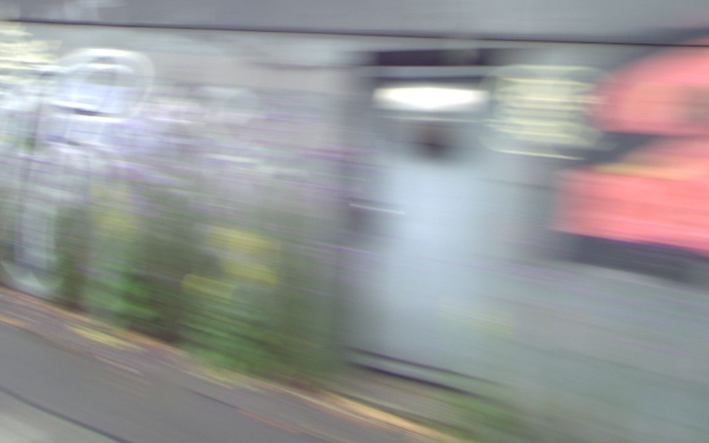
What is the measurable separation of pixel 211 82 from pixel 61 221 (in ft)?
5.59

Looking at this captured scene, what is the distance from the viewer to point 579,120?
3594 millimetres

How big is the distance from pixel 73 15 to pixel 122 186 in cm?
182

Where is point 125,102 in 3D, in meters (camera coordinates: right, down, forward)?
(-1.85, -0.92, 5.07)

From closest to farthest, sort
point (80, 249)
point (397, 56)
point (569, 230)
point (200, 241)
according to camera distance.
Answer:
1. point (569, 230)
2. point (397, 56)
3. point (200, 241)
4. point (80, 249)

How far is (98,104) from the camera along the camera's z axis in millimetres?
5247

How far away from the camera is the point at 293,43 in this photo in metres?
4.46

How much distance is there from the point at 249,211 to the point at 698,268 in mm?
2657

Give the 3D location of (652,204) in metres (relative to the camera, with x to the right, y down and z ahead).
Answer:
(1.50, -0.09, 3.44)

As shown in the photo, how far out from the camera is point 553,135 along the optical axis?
3.69 meters

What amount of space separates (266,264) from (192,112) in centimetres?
132

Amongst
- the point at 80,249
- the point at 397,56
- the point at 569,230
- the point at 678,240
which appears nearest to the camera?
the point at 678,240

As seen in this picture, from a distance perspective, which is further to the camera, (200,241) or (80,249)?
(80,249)

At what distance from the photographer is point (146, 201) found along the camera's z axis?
465cm

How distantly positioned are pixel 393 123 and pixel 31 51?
3.53 meters

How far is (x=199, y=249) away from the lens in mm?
4533

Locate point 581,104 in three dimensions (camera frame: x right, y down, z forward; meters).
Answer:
(1.22, -0.61, 3.61)

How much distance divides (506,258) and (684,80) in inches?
49.5

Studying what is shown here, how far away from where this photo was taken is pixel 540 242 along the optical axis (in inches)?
143

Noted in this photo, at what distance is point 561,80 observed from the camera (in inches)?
146

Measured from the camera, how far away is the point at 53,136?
17.9 feet

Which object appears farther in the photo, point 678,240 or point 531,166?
point 531,166

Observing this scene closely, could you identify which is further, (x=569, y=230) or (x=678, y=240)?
(x=569, y=230)
